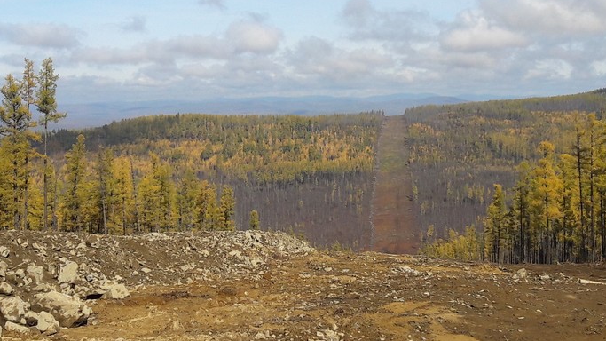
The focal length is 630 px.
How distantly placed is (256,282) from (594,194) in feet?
113

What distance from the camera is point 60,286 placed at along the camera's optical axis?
12.8 m

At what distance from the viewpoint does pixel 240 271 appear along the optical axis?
17.3m

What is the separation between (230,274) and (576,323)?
870 cm

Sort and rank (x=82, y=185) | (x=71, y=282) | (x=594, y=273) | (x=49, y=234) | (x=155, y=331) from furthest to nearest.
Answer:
1. (x=82, y=185)
2. (x=594, y=273)
3. (x=49, y=234)
4. (x=71, y=282)
5. (x=155, y=331)

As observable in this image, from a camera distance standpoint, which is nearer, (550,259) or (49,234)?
(49,234)

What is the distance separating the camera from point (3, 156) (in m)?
45.1

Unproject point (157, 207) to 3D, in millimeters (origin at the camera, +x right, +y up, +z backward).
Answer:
(-13553, -3447, -62797)

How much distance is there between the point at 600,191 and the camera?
41.0 m

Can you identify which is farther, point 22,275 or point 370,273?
point 370,273

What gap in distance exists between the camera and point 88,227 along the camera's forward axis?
5917cm

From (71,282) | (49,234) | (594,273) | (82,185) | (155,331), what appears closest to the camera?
(155,331)

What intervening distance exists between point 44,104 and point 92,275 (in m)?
31.4

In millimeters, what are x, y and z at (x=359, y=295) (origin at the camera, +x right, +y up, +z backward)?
(1323, -2750, -14040)

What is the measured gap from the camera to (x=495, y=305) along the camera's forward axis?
13023mm

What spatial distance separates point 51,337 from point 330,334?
4.25 metres

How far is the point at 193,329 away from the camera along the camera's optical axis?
10812mm

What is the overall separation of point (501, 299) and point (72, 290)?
8792 mm

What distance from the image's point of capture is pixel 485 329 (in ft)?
35.8

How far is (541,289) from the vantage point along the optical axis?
15.5 m

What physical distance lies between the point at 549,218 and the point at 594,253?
13.9 feet

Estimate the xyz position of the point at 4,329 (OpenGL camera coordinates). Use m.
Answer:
(-4.37, -2.36, -10.13)

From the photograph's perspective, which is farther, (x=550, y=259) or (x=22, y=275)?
(x=550, y=259)
